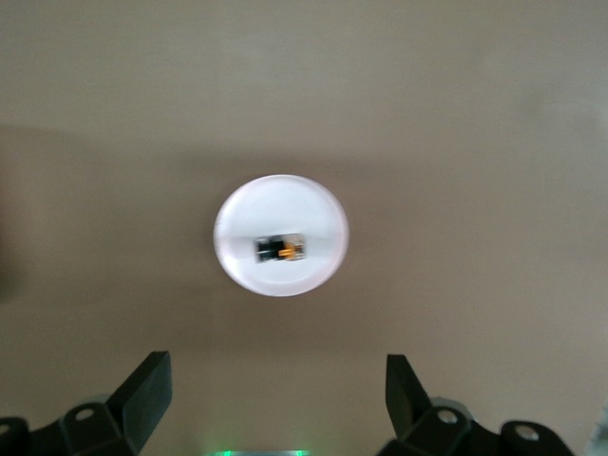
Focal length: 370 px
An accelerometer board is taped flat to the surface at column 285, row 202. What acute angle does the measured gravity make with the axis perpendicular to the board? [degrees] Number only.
2

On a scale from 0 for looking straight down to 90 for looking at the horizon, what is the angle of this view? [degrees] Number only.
18

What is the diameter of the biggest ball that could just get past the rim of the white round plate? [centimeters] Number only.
18

